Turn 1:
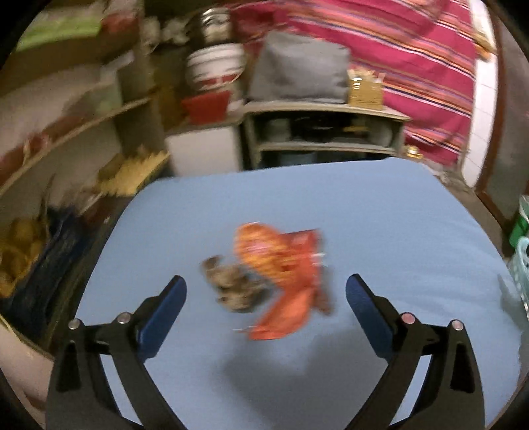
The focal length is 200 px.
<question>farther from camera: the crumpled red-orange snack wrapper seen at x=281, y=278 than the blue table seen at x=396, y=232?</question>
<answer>no</answer>
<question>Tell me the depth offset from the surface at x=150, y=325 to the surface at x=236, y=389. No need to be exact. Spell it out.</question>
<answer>seven centimetres</answer>
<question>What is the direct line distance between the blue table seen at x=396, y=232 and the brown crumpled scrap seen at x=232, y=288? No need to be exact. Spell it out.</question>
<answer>twenty-four centimetres</answer>
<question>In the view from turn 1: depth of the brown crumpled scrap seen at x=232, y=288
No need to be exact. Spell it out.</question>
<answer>nineteen centimetres</answer>
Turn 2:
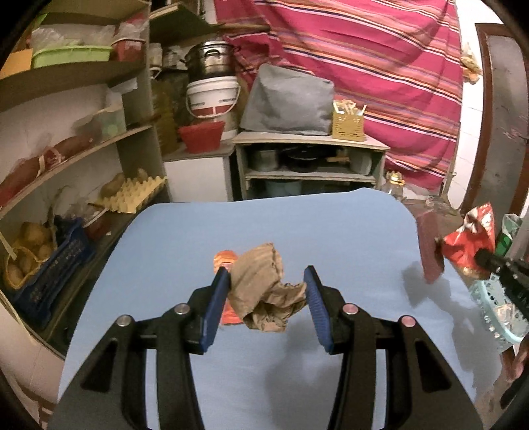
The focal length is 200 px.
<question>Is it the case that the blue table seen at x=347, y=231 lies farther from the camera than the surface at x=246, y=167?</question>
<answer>no</answer>
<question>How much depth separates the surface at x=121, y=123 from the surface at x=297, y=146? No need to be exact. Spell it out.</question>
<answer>forty-five centimetres</answer>
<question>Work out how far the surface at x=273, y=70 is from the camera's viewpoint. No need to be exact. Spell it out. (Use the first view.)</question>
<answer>seventy-eight centimetres</answer>
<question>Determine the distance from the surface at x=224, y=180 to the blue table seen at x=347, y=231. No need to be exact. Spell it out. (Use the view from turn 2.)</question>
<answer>sixty-six centimetres</answer>
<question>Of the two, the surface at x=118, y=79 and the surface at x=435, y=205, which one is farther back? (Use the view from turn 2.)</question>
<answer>the surface at x=435, y=205</answer>
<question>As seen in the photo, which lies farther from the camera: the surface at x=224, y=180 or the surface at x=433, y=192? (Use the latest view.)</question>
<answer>the surface at x=433, y=192</answer>
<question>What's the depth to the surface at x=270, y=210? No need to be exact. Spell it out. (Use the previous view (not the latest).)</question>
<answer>thirty-two centimetres</answer>
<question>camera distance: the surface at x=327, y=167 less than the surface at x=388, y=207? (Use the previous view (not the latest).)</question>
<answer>no</answer>
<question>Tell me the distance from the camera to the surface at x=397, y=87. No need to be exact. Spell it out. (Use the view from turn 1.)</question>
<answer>eighty-eight centimetres</answer>
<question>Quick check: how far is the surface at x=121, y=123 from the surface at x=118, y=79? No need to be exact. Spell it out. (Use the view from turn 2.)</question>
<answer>twenty-seven centimetres</answer>
